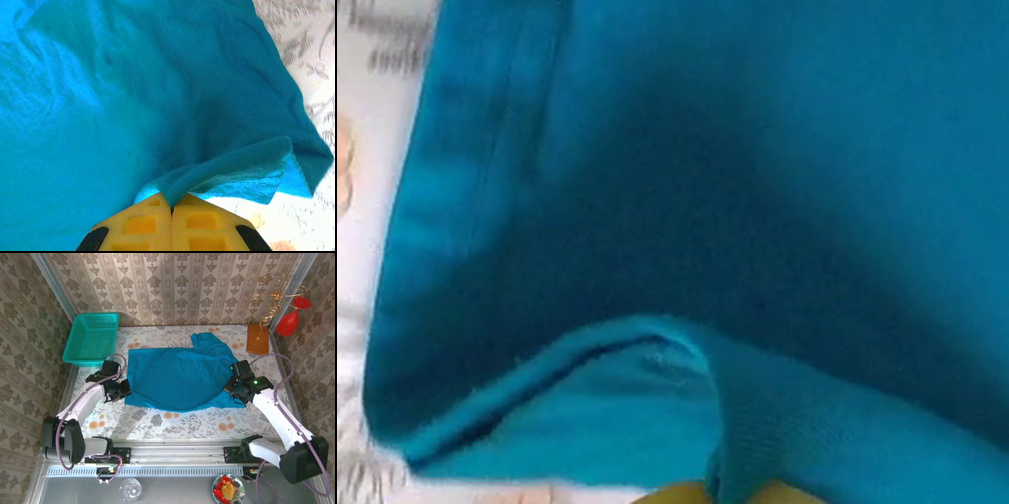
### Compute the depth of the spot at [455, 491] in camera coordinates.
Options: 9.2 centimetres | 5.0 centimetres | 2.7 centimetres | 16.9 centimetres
16.9 centimetres

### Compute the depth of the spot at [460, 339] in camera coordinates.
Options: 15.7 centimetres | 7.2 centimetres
15.7 centimetres

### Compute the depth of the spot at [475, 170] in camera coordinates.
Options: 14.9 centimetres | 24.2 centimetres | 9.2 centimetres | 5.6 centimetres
14.9 centimetres

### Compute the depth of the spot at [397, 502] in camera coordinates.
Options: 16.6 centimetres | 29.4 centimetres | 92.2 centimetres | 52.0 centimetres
16.6 centimetres

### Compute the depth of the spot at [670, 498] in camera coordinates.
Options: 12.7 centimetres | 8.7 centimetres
8.7 centimetres

